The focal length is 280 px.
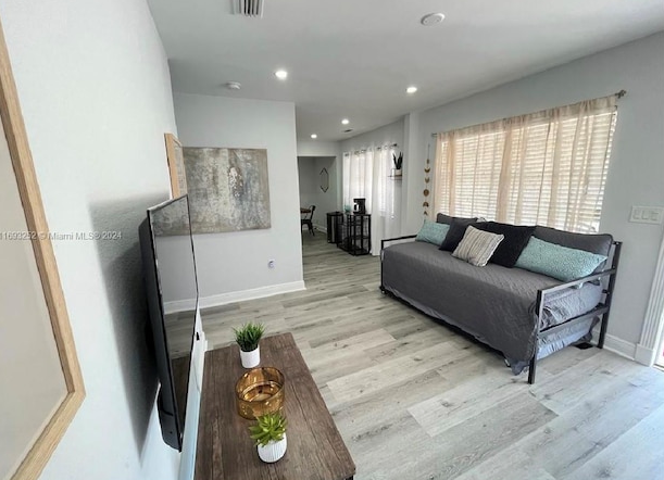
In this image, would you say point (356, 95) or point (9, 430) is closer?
point (9, 430)

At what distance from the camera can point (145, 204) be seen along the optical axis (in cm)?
114

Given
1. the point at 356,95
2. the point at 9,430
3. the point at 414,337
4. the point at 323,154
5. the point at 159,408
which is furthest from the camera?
the point at 323,154

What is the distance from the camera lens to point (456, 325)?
259 centimetres

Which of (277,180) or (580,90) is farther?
(277,180)

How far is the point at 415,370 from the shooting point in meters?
2.16

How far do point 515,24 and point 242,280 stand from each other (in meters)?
3.53

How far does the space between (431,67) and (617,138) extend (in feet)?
5.23

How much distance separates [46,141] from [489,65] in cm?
305

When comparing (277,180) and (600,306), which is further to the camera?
(277,180)

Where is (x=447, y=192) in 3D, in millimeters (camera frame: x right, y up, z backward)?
(1559, 642, -3745)

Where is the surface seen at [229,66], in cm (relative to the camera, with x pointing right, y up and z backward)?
(-86, 147, -236)

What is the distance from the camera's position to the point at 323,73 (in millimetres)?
2546

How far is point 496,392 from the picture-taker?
6.32 ft

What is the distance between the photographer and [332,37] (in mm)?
1927

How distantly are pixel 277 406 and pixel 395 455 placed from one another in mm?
861

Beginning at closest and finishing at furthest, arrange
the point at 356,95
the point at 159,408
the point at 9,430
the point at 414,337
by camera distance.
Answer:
the point at 9,430, the point at 159,408, the point at 414,337, the point at 356,95

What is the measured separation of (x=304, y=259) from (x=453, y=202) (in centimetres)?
290

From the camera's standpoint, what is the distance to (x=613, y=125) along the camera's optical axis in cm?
220

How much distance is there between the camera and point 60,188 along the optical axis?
0.52 metres

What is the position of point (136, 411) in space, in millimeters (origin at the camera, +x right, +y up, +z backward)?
(-528, -462, -776)

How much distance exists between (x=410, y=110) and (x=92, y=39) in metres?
3.88

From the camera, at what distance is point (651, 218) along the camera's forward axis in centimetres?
204
